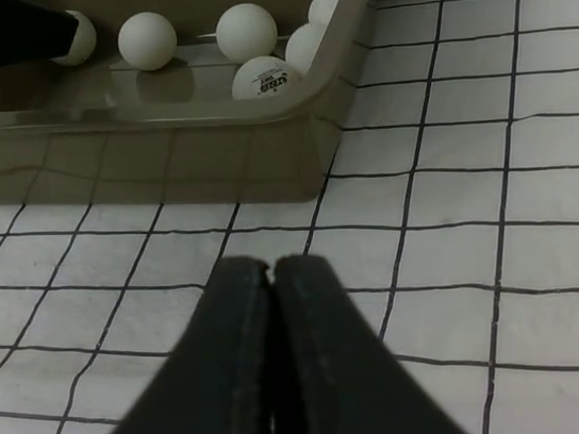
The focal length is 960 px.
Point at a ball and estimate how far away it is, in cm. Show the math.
Position in the image: (146, 42)
Endpoints: (126, 21), (167, 61)
Apparent size = sqrt((167 - 126)^2 + (61 - 21)^2) = 57 px
Actual size: about 3.9 cm
Distance from the camera = focal length * actual size / apparent size = 960 * 3.9 / 57 = 65.7 cm
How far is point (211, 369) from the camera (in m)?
0.088
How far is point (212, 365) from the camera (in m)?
0.089
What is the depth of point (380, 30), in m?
0.630
